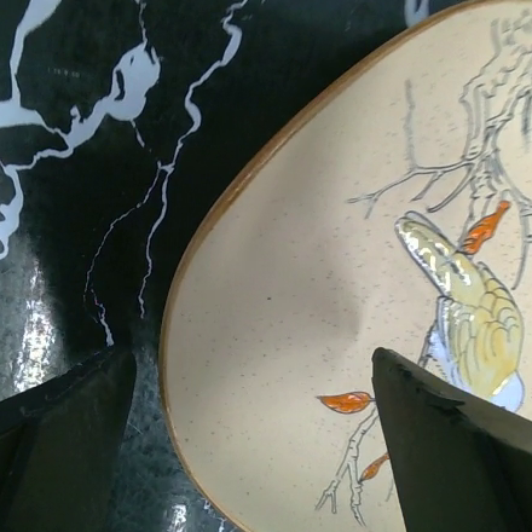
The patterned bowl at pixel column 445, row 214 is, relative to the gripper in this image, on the right.
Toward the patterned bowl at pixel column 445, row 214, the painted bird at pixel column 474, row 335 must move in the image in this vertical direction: up.
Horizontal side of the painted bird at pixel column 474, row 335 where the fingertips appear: left
